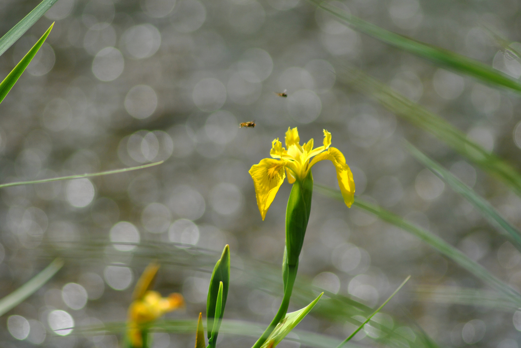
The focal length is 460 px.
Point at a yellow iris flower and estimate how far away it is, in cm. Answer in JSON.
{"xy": [297, 167], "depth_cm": 38.5}
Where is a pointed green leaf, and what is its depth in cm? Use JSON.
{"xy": [216, 286], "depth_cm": 36.4}
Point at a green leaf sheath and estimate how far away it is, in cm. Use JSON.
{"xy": [298, 217], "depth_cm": 37.3}
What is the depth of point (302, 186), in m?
0.38
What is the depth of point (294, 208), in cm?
37.6
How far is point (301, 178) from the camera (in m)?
0.38
